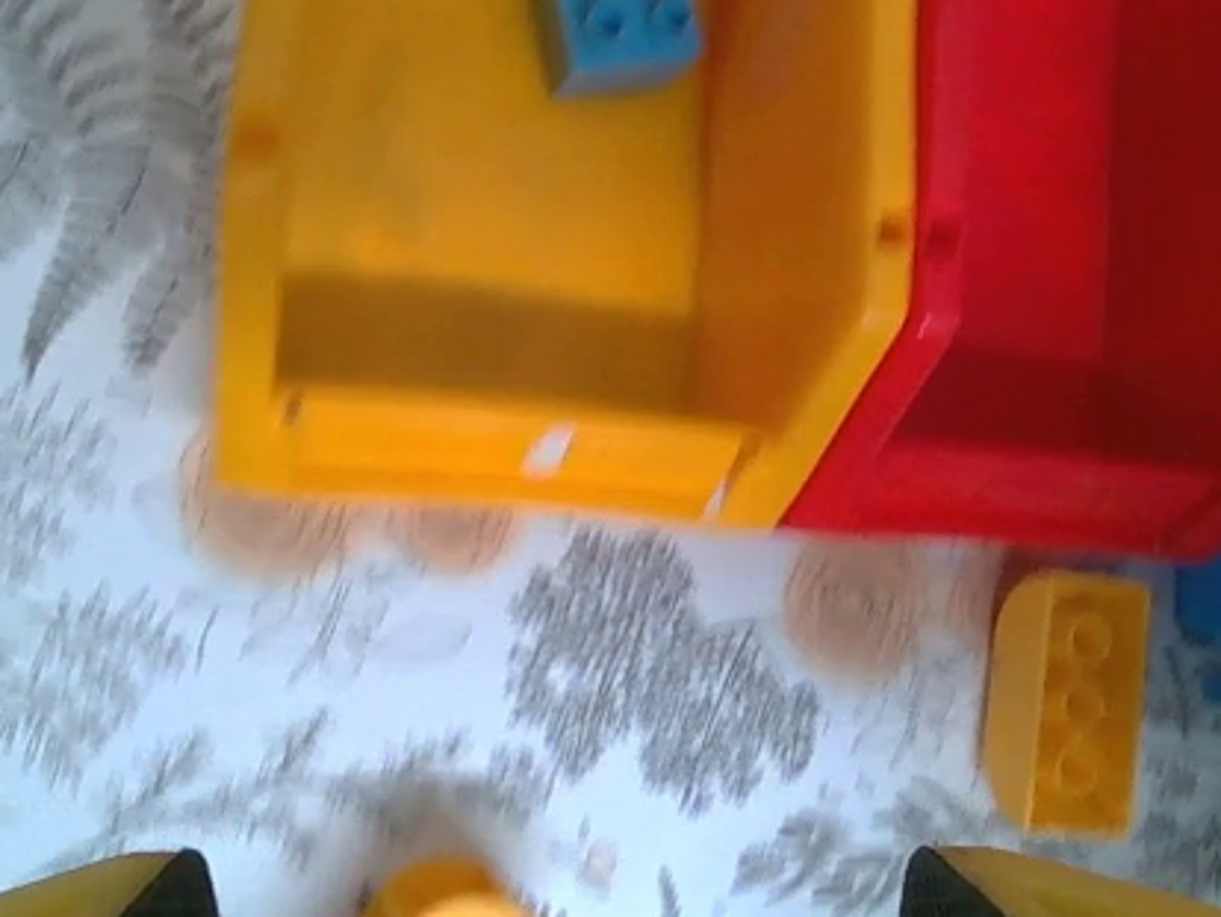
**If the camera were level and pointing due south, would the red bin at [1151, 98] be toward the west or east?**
west

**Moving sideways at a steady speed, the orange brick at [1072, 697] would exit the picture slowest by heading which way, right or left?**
left

